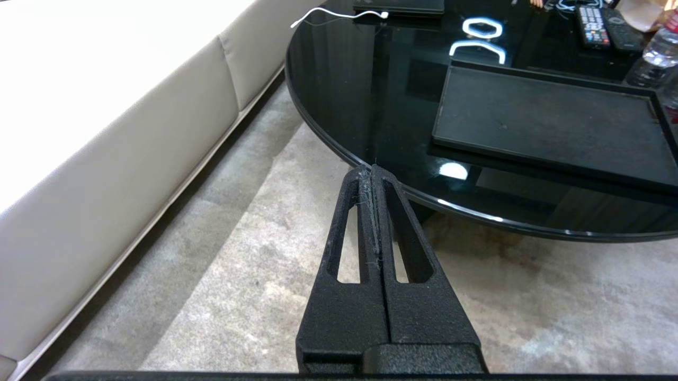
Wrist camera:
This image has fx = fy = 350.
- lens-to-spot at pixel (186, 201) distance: 107.0 cm
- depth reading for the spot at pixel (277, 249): 95.1 cm
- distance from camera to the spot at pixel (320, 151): 119.7 cm
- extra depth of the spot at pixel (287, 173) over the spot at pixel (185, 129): 25.7 cm
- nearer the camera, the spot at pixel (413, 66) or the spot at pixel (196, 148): the spot at pixel (413, 66)
